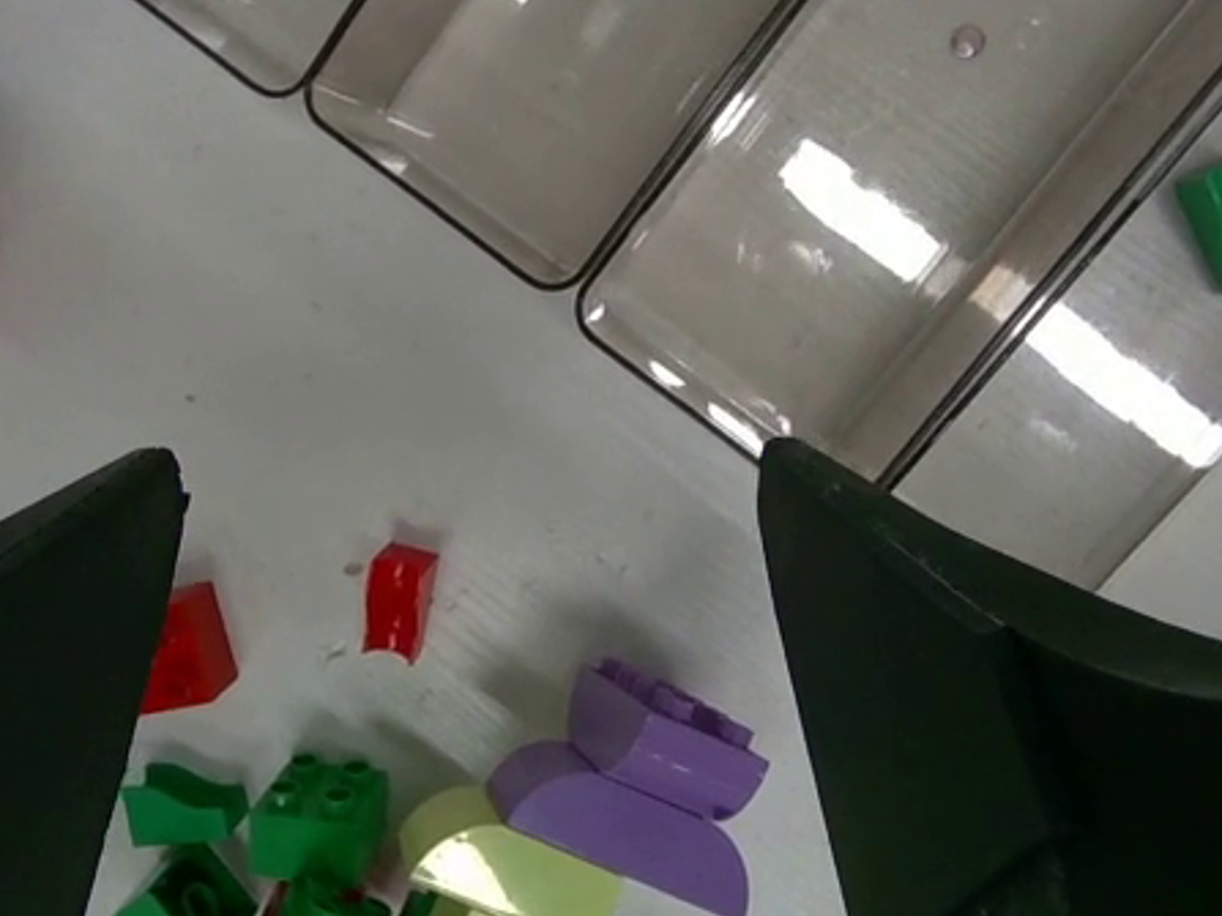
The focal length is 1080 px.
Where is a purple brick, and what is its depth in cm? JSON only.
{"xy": [545, 791], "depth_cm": 25.1}
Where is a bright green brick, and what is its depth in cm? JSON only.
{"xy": [321, 813], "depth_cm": 30.0}
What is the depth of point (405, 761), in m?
0.322
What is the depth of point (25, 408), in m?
0.333
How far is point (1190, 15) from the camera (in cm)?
26.7
